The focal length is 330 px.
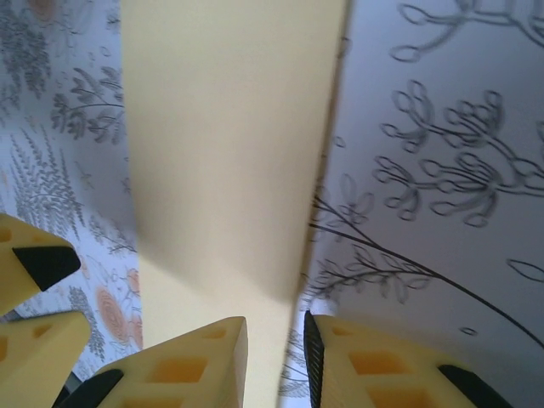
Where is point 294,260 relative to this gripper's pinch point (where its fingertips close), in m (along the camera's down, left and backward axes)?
(-0.018, -0.005, -0.009)

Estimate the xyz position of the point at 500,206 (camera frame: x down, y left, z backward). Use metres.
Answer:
(0.001, -0.044, -0.065)

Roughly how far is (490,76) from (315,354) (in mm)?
70

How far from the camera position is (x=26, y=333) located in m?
0.11

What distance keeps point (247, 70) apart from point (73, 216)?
177mm

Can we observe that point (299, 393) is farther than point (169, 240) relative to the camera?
No

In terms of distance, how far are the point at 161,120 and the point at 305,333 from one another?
0.305 ft

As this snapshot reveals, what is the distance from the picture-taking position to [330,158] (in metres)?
0.09

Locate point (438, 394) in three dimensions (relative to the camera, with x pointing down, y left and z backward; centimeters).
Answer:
(3.2, -2.7, -5.5)

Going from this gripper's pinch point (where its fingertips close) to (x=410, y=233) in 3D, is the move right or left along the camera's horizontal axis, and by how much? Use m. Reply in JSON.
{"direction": "right", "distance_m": 0.031}

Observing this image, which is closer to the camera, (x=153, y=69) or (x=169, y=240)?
(x=153, y=69)

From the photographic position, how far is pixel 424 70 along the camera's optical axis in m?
0.07

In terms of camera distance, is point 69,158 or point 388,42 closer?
point 388,42

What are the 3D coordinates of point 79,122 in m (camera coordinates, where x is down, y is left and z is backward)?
(-0.043, 0.103, -0.174)

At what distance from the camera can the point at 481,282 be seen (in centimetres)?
7.0

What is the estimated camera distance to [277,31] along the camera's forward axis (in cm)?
8.6

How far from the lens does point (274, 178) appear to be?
99 millimetres

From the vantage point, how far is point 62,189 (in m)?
0.22

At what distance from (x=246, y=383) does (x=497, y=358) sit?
0.321 feet

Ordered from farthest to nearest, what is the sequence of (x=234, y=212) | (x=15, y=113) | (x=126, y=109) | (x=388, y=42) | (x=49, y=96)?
(x=15, y=113), (x=49, y=96), (x=126, y=109), (x=234, y=212), (x=388, y=42)

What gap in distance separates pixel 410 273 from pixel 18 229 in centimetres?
16.1

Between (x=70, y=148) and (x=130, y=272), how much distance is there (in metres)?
0.08

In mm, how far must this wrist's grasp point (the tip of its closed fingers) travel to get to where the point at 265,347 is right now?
35

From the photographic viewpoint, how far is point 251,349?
0.422 ft

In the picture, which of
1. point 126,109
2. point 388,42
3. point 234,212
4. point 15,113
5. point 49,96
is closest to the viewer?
point 388,42

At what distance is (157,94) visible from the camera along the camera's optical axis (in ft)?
0.41

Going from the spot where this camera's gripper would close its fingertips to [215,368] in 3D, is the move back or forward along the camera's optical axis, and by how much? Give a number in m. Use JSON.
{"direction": "back", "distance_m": 0.030}
